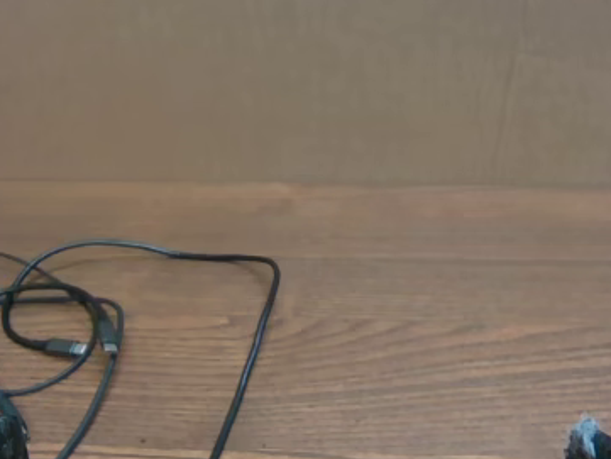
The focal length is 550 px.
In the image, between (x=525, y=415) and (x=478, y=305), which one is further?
(x=478, y=305)

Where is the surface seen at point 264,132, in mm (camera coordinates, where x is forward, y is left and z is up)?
(603, 44, 104)

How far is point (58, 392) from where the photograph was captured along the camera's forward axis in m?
0.336

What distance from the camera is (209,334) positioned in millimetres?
386

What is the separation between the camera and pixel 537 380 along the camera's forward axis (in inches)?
13.50

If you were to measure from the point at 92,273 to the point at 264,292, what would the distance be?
0.150 metres

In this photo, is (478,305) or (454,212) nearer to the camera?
(478,305)

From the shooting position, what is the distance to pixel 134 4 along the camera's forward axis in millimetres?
550

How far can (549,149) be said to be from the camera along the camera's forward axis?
1.959ft

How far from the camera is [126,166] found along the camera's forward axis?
0.628 metres

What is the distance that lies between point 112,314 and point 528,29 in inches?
18.36

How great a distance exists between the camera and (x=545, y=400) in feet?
1.076

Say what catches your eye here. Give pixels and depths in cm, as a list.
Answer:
- brown cardboard wall (351, 51): 56.2 cm

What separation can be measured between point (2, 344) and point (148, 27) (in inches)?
13.41

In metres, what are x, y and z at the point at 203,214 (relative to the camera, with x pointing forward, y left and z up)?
(0.557, 0.103, 0.015)

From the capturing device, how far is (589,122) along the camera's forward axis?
0.583 m

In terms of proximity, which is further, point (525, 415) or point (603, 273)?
point (603, 273)

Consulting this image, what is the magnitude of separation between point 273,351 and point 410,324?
102 millimetres
